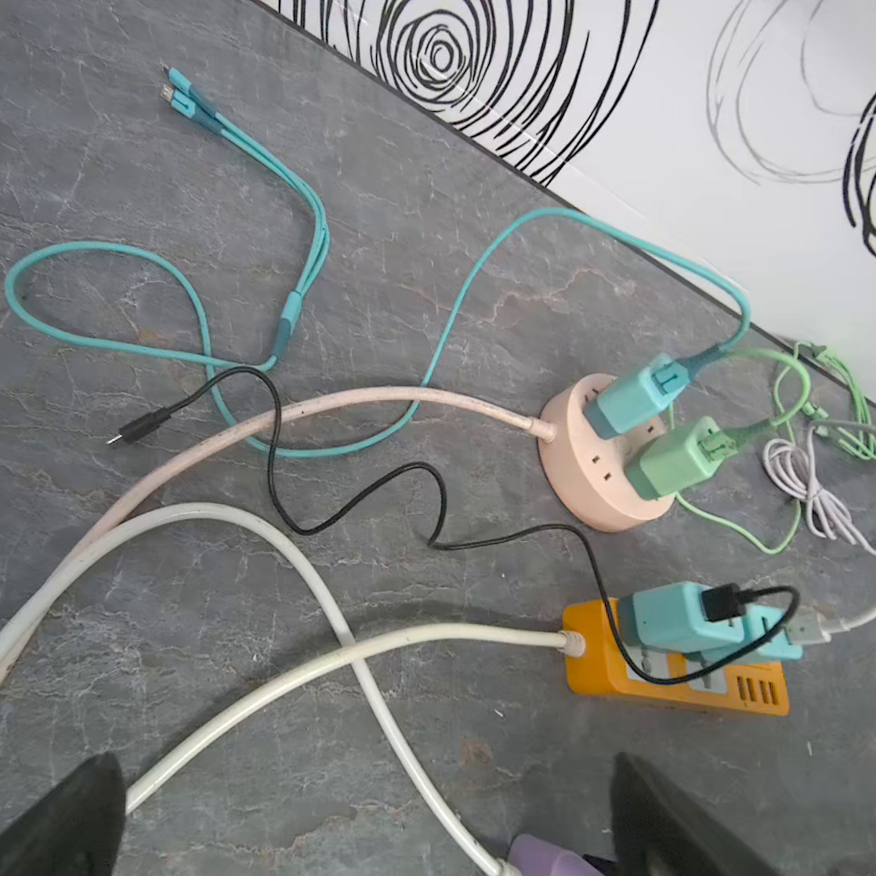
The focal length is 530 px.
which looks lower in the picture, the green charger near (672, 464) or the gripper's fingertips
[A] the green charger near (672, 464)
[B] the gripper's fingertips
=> B
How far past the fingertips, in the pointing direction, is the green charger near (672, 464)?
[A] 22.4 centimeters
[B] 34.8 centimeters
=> A
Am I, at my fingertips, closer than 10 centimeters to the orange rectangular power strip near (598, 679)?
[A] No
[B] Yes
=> A
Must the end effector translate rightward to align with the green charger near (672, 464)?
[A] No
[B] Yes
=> B
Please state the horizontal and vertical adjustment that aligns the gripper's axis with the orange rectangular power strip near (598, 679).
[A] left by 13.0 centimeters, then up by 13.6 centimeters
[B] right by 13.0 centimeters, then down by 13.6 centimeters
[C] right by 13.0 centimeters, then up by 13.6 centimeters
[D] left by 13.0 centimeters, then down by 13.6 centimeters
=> B
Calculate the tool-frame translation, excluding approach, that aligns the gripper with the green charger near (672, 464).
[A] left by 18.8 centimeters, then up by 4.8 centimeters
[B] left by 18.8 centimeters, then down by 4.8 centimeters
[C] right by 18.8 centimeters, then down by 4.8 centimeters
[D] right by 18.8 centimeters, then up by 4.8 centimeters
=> C
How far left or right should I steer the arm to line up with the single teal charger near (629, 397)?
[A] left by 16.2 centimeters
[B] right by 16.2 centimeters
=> B
